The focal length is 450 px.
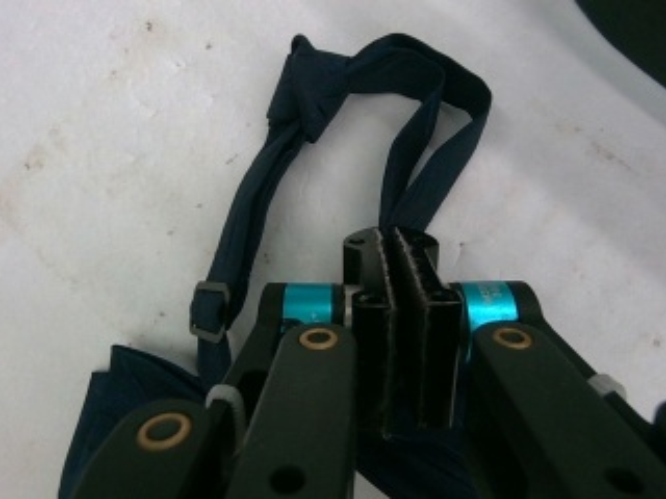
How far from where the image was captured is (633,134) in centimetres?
11.2

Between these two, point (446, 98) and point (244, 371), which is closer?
point (244, 371)

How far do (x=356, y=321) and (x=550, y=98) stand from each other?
0.274 feet

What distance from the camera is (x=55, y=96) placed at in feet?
0.454

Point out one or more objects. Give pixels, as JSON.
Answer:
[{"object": "dark blue bow tie", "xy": [315, 94]}]

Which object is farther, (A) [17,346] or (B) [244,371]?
(A) [17,346]

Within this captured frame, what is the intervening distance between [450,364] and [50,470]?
116 millimetres

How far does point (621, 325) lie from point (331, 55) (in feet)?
0.313

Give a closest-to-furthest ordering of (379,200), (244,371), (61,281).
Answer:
1. (244,371)
2. (379,200)
3. (61,281)

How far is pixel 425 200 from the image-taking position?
10.4cm

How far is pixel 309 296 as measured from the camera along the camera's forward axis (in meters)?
0.084

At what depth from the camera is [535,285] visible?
0.112m

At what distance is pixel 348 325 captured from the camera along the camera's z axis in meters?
0.082

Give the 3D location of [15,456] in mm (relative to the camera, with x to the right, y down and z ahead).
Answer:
(-88, 58, 126)

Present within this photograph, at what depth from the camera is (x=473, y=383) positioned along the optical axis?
2.72 inches

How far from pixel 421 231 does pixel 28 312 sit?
115 millimetres

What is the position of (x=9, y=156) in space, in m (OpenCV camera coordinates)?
(-0.098, -0.028, 0.138)

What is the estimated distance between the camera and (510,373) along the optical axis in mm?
61
